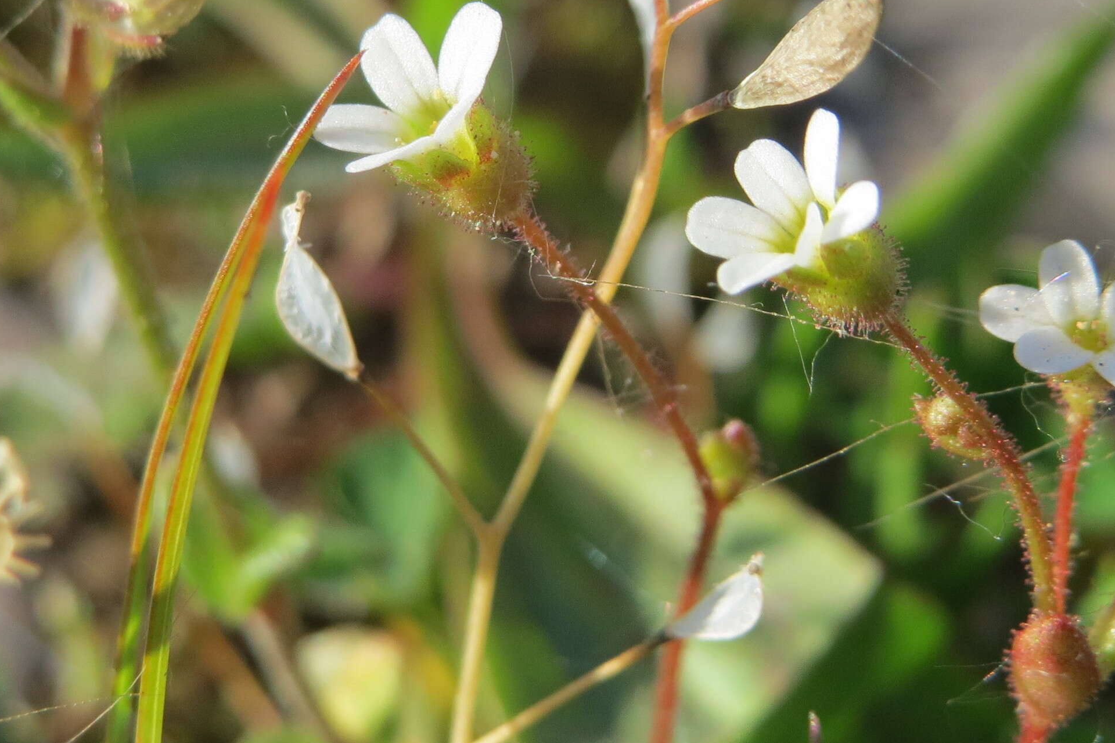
Give the true size of the thin stem at (x=993, y=456) along its longest axis. Measure in mm.
10
The thin stem at (x=993, y=456) width (mm)?
1
